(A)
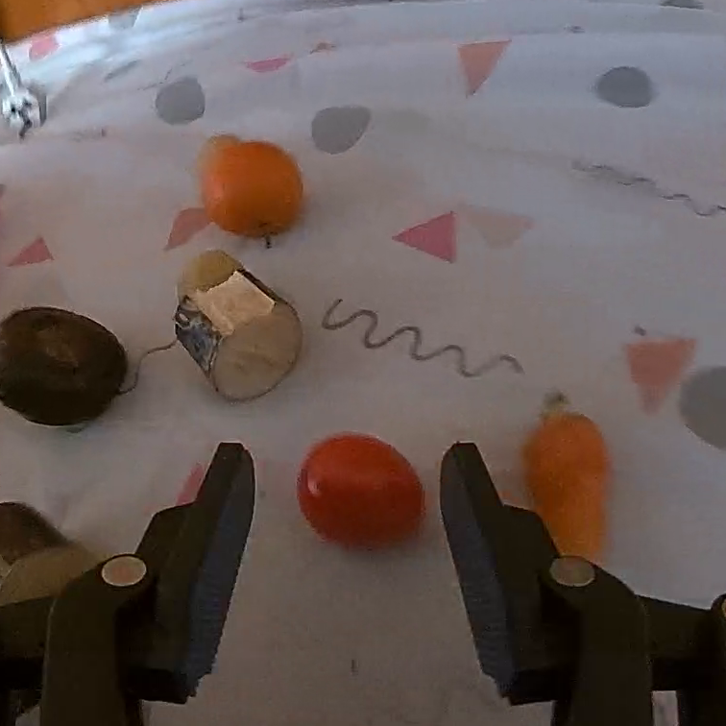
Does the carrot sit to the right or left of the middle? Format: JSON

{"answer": "right"}

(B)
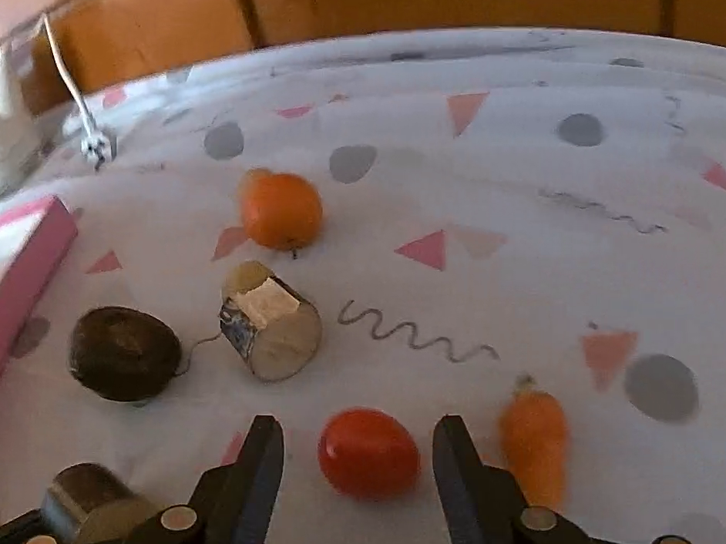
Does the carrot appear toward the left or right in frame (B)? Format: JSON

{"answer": "right"}

